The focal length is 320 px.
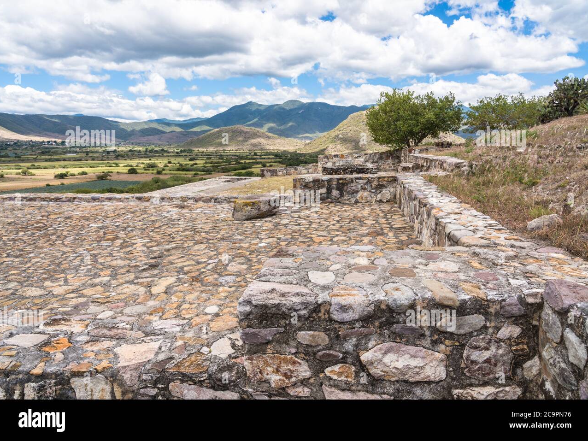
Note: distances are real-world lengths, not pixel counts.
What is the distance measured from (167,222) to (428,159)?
397 inches

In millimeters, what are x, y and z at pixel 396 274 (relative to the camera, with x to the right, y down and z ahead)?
(780, 409, 2463)

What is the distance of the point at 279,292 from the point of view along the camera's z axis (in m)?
2.24

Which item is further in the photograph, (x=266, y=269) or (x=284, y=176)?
(x=284, y=176)

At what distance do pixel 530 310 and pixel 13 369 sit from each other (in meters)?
3.58

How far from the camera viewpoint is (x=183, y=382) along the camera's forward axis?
228 centimetres

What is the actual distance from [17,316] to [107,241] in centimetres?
293

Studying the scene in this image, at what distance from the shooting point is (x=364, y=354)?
2102 millimetres

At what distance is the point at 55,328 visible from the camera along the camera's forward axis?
297 centimetres

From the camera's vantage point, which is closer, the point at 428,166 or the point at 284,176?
the point at 428,166

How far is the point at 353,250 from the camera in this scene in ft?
10.4

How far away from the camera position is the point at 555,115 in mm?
18577

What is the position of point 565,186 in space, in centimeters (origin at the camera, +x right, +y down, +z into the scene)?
(447, -55, 531)

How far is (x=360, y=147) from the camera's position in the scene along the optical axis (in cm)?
6589

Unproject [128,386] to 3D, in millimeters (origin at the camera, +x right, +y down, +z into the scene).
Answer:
(-1165, 1170, 2291)

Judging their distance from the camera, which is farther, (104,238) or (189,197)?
(189,197)

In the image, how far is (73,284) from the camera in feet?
13.6

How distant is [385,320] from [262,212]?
5.57 meters

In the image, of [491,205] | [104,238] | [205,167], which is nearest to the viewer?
[491,205]

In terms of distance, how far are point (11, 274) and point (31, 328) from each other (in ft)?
7.17

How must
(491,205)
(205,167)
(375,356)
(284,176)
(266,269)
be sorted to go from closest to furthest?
(375,356) < (266,269) < (491,205) < (284,176) < (205,167)

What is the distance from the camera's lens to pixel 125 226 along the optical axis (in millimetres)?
7215

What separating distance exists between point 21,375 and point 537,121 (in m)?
26.5
